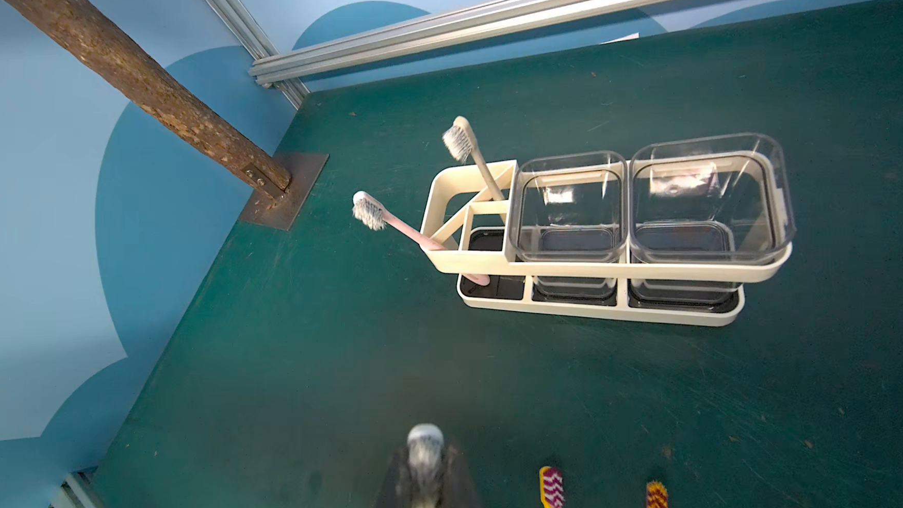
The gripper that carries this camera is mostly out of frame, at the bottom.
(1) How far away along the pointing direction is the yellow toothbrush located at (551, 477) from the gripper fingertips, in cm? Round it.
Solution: about 11 cm
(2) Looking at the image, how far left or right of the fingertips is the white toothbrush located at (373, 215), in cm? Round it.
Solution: left by 3 cm
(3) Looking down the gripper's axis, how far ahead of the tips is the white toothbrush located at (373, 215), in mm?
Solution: about 156 mm
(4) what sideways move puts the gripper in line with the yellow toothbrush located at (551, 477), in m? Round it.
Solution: right by 0.10 m
